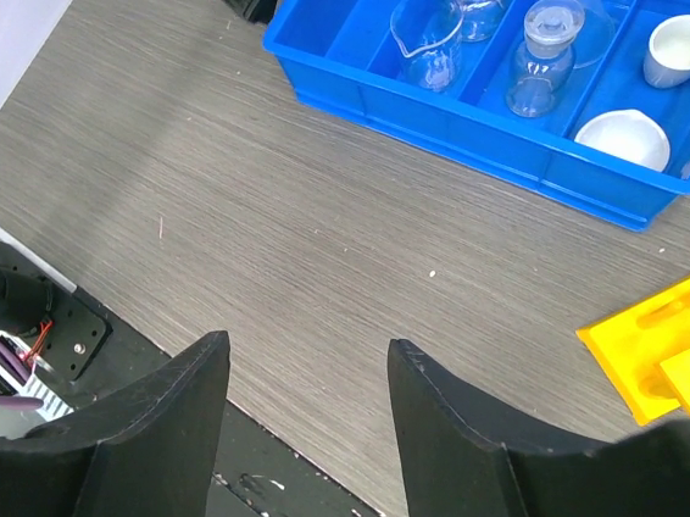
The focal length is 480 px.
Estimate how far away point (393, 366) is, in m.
0.138
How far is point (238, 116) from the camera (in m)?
0.500
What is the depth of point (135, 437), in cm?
7.4
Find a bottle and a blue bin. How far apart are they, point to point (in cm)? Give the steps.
Bottle: at (545, 60), depth: about 34.8 cm
Blue bin: at (558, 170), depth: about 35.1 cm
Offset across the image: about 8.1 cm
Depth offset = 35.1 - 34.8 = 0.3 cm
Total distance = sqrt(offset across the image^2 + depth offset^2) = sqrt(8.1^2 + 0.3^2) = 8.1 cm
